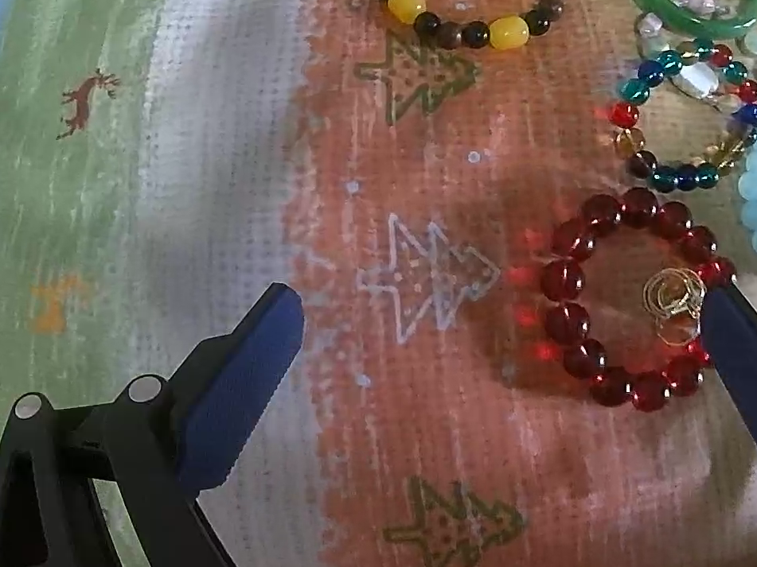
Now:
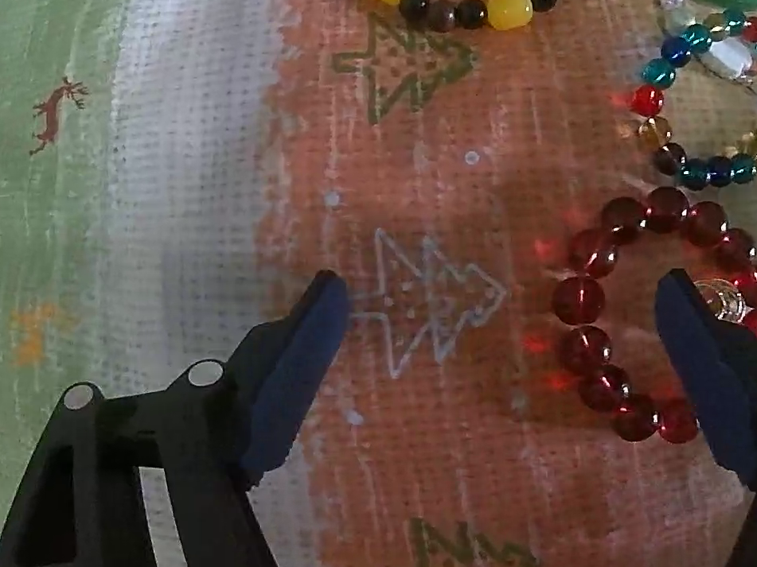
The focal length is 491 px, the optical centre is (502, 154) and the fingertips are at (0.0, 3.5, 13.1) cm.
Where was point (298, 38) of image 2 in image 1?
[324, 47]
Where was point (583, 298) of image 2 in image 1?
[566, 278]
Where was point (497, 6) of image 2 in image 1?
[499, 29]
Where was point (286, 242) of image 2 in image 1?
[310, 223]
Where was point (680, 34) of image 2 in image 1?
[655, 58]
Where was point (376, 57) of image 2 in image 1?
[393, 68]
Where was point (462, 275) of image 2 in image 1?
[462, 256]
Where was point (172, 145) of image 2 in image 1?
[205, 135]
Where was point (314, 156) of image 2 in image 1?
[337, 149]
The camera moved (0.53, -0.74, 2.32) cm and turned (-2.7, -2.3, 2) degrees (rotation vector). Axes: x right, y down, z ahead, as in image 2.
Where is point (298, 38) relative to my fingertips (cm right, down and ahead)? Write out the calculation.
In image 1: (324, 47)
Lens distortion: significant, but it mostly cancels in the depth
Corrected for the turn = (324, 47) rotated by (2.7, 2.3, -2) degrees = (340, 30)
Parallax in x = 340 − 298 = 42 px
Pixels from centre = 340 − 502 = -162 px
Depth = (focal length × move right − pixels from centre × move ahead) / parallax = (491 × 0.53 − (-162) × 2.32) / 42 = (260.23 − (-375.84)) / 42 = 636.07 / 42 = 15.1 cm
Right of the camera ≈ -6.8 cm
Down from the camera ≈ -3.9 cm
Offset = (right, down, depth) − fingertips = (-6.8, -3.9, 15.1) − (0.0, 3.5, 13.1) = (-6.8, -7.4, 2.0) cm
Is that point where the fingertips would close? no
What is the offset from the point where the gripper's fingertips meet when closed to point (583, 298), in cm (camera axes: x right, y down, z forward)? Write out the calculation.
In image 1: (566, 278)
Lens distortion: small
Corrected for the turn = (566, 278) rotated by (2.7, 2.3, -2) degrees = (589, 252)
Parallax in y = 252 − 298 = -46 px
Pixels from centre = 252 − 154 = 98 px
Depth = (focal length × move down − pixels from centre × move ahead) / parallax = (491 × (-0.74) − 98 × 2.32) / (-46) = (-363.34 − 227.36) / (-46) = -590.7 / (-46) = 12.8 cm
Right of the camera ≈ 2.2 cm
Down from the camera ≈ 3.9 cm
Offset = (right, down, depth) − fingertips = (2.2, 3.9, 12.8) − (0.0, 3.5, 13.1) = (2.2, 0.4, -0.3) cm
Is that point where the fingertips would close? maybe
